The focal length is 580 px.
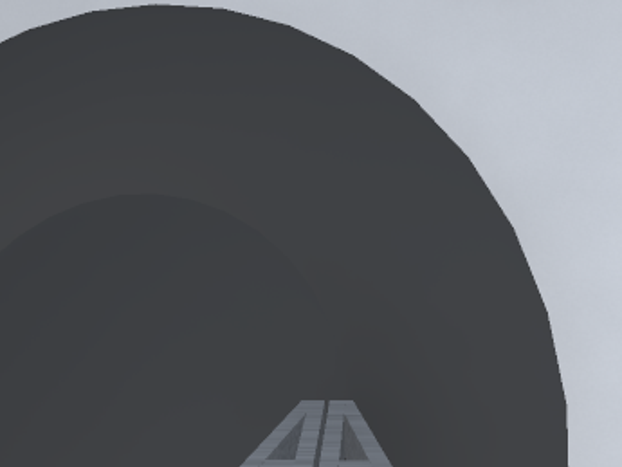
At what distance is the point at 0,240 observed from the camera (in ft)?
0.557

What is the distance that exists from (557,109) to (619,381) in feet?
0.217

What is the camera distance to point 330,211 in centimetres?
13.9

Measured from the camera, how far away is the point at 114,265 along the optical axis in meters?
0.159

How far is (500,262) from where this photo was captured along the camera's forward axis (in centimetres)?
11.8

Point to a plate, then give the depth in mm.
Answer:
[136,356], 150 mm

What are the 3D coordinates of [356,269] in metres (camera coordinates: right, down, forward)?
(0.011, 0.009, 0.135)

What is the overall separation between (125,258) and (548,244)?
0.107 meters

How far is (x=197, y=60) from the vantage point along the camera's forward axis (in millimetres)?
155

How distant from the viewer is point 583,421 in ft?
0.394

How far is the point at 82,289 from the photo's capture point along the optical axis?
159 mm

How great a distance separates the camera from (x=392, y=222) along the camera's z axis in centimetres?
13.2

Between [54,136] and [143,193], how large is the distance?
0.094ft

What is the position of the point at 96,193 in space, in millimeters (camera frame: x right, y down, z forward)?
(-58, -10, 165)
